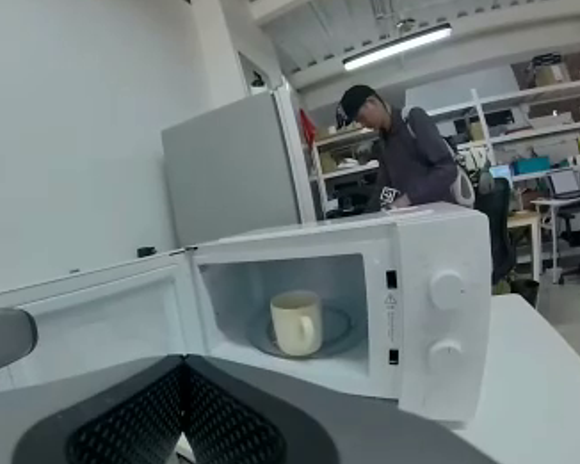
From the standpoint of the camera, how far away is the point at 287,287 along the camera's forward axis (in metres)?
0.673

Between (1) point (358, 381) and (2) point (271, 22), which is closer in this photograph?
(1) point (358, 381)

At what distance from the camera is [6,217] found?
45.8cm

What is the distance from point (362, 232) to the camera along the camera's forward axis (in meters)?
0.336

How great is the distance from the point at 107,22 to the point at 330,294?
1431 mm

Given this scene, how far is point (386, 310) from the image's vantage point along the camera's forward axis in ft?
1.101

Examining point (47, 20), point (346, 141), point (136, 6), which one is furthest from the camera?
point (346, 141)

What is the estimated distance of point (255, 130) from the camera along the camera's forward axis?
0.894 meters

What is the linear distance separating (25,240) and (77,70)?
2.280 feet

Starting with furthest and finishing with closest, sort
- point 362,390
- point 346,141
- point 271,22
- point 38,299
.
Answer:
1. point 346,141
2. point 271,22
3. point 362,390
4. point 38,299

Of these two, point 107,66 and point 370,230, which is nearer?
point 370,230

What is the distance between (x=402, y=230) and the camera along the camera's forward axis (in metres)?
0.290

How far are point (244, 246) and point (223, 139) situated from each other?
2.104ft

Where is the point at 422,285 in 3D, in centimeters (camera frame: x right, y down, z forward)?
(14.0, 5.4, 28.7)

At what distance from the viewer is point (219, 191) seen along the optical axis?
93.7 cm

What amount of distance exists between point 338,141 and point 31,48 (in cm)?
315.0

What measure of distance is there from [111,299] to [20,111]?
76.4cm

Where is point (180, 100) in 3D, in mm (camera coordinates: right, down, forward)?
(-538, -711, 1253)

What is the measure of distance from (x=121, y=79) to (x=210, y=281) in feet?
3.392

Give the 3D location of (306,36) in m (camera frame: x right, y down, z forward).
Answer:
(0.313, -2.083, 2.635)

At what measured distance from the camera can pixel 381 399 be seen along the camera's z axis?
0.343m

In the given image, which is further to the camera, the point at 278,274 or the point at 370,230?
the point at 278,274

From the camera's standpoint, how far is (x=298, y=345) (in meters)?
0.439
